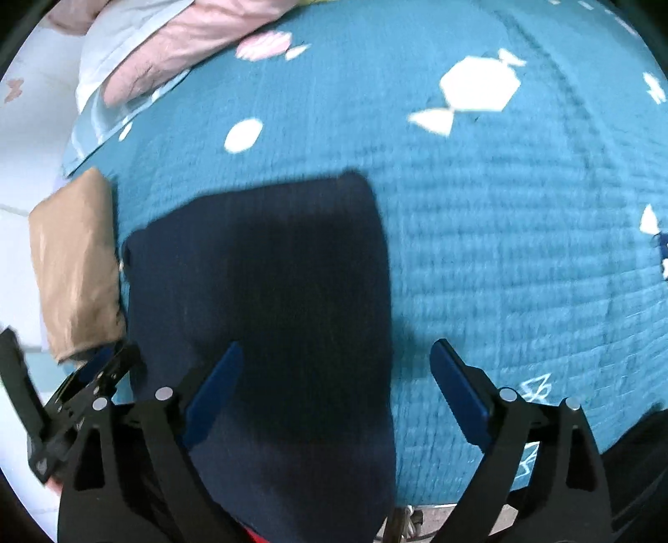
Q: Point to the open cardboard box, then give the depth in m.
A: can't see any open cardboard box
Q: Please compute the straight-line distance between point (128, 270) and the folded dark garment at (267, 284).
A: 0.186 meters
